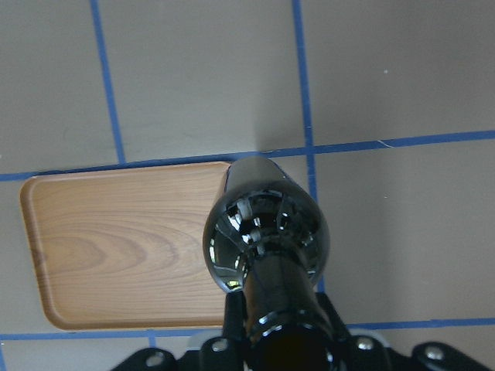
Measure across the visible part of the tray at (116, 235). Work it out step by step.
Physical span: about 22.6 cm
Opposite edges: (123, 169), (132, 327)
Span in the image = sqrt((132 - 123)^2 + (327 - 169)^2) = 158 px
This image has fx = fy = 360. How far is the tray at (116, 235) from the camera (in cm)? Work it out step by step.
Depth = focal length * physical span / span in the image = 360 * 22.6 / 158 = 51.5 cm
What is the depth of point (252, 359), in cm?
11.5
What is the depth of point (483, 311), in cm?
46.2
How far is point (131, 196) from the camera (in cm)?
47.7
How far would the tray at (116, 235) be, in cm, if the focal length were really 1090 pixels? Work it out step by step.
Depth = focal length * physical span / span in the image = 1090 * 22.6 / 158 = 155.9 cm
